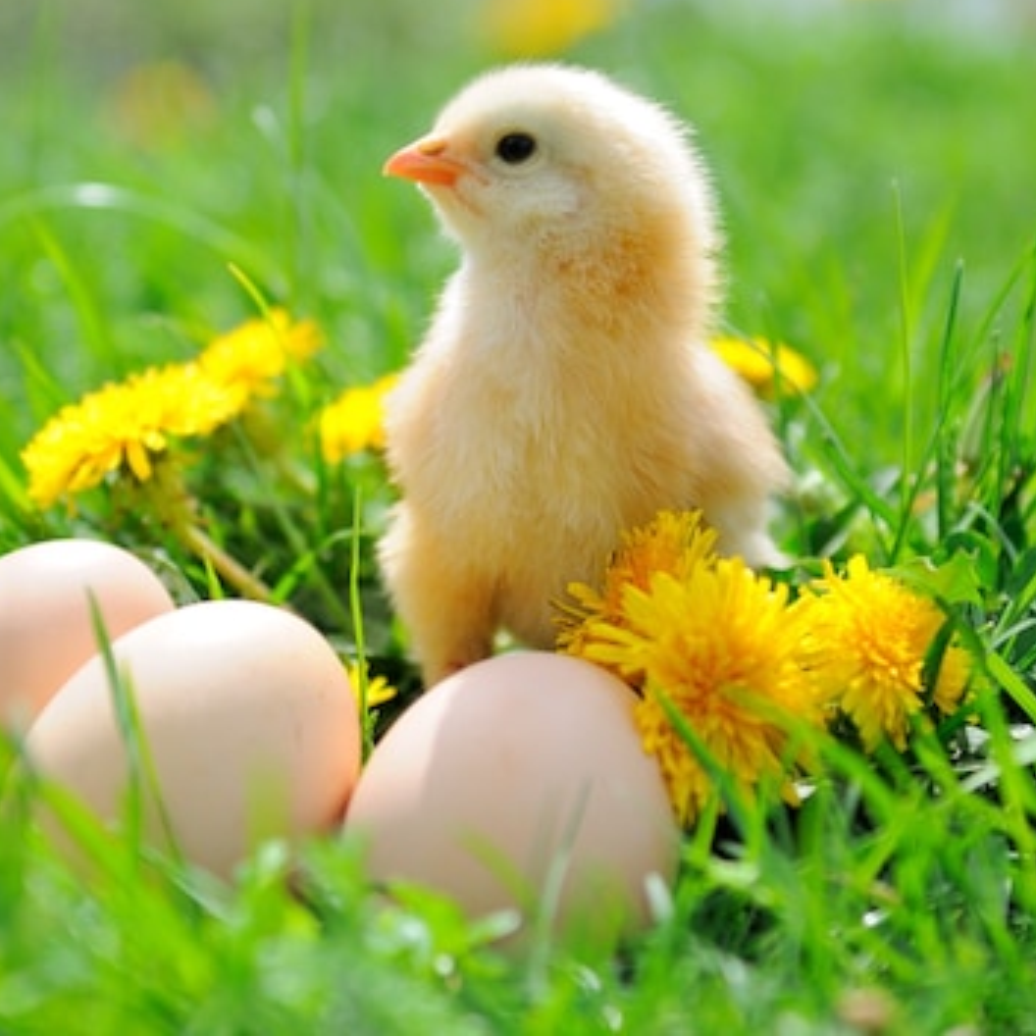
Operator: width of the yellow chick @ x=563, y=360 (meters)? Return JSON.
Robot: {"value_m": 0.051}
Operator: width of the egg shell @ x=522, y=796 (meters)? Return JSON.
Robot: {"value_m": 0.043}
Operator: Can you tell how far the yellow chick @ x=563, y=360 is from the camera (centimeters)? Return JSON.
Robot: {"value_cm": 42.0}
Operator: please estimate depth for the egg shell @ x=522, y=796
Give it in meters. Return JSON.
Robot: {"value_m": 0.381}
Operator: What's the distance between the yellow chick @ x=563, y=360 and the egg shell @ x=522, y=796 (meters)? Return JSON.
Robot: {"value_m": 0.072}
